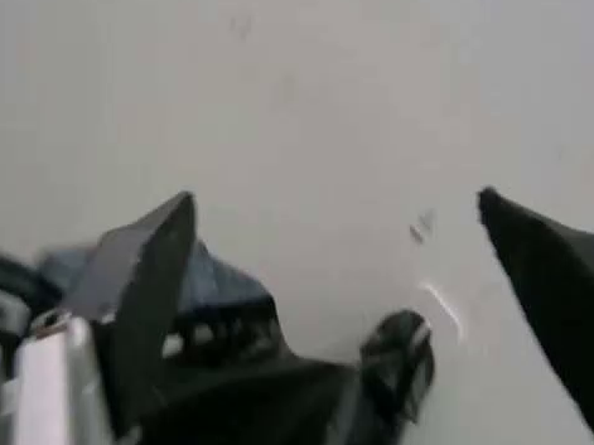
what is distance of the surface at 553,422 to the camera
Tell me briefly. Depth: 342 millimetres.
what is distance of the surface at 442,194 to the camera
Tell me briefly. Depth: 404 millimetres.
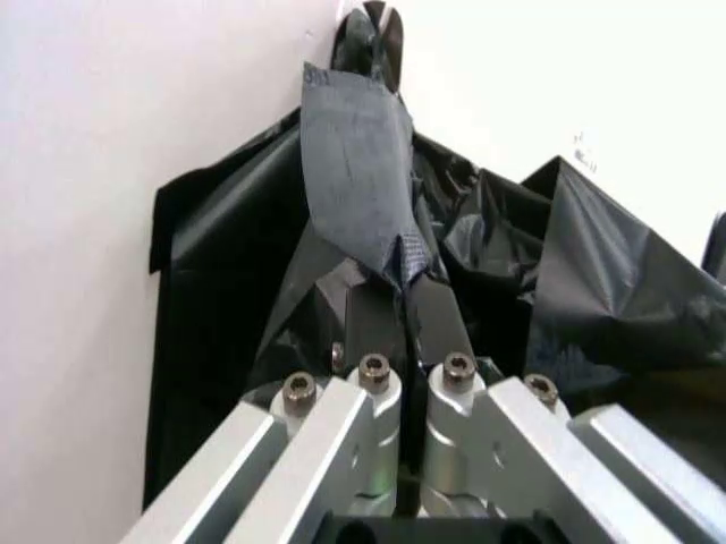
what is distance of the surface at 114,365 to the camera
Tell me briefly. Depth: 261 millimetres.
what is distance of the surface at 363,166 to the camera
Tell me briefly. Depth: 117 millimetres.
